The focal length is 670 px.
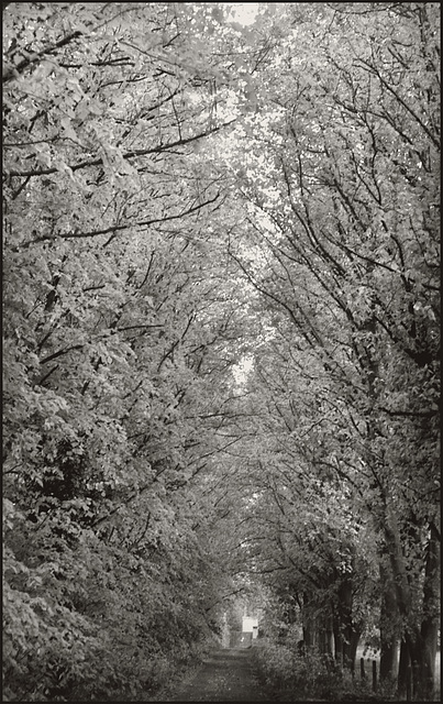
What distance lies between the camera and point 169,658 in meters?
22.4

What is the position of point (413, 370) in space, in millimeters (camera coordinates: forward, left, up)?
(7566, -2162, -204)

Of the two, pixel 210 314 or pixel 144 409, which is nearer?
pixel 144 409

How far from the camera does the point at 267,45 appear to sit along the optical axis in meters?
7.50

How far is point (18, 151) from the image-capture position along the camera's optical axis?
6.62 meters

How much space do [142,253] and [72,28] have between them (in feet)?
20.0

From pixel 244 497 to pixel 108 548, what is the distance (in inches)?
736

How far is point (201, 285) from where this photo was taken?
15422mm

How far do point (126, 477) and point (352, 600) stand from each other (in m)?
10.4

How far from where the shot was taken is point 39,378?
9.27 m

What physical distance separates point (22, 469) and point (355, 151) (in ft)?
20.6

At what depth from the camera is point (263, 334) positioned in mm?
17406

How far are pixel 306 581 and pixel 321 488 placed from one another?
8660 millimetres

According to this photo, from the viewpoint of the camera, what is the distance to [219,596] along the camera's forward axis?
32.6m

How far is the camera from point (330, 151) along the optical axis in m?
10.2

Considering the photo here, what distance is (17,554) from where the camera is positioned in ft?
29.5

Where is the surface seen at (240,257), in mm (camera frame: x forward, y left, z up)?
(13594, -377, 1898)

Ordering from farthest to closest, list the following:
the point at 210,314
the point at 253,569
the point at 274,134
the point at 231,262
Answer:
the point at 253,569
the point at 210,314
the point at 231,262
the point at 274,134

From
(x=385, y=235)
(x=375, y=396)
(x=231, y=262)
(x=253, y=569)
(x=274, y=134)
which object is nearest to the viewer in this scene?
(x=385, y=235)

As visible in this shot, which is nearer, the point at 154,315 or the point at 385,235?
the point at 385,235

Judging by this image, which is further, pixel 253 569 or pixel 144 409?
pixel 253 569

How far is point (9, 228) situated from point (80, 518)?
655cm

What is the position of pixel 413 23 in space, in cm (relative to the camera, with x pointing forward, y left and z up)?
(760, -217, 370)
